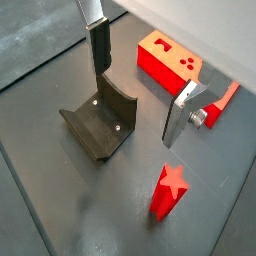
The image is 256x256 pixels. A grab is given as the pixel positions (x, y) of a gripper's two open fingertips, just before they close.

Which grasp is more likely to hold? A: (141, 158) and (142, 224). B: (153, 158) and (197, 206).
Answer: B

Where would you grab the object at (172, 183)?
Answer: [[151, 173], [185, 209]]

